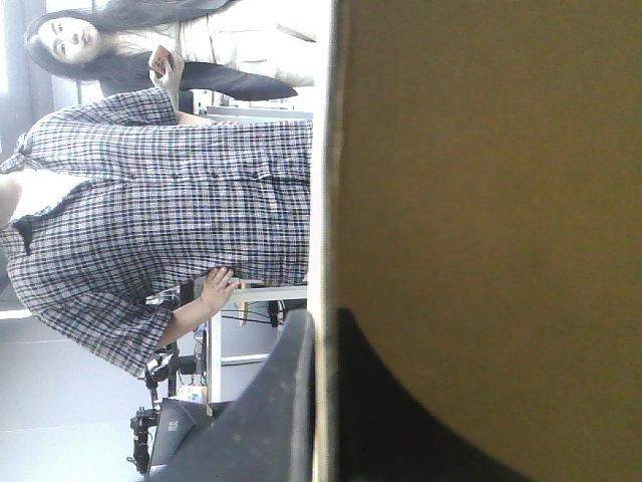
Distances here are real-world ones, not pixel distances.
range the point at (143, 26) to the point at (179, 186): 111 centimetres.
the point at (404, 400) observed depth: 8 centimetres.
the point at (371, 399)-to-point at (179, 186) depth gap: 79 centimetres.
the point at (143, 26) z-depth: 173 centimetres.
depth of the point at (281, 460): 6 centimetres.
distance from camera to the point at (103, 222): 84 centimetres.
